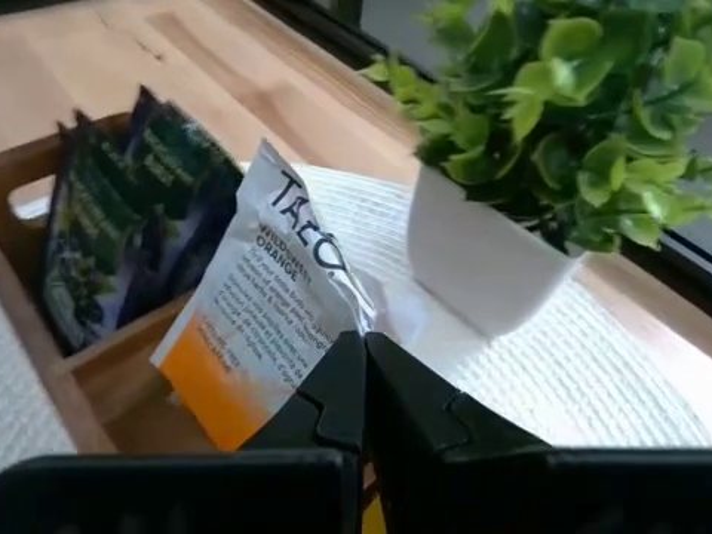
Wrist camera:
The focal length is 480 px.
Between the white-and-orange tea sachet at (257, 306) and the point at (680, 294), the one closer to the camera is the white-and-orange tea sachet at (257, 306).
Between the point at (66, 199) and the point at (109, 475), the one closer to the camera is the point at (109, 475).
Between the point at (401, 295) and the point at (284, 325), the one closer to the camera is the point at (284, 325).
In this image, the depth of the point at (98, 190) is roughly 15.3 centimeters.
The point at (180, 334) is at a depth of 14.1 centimeters.
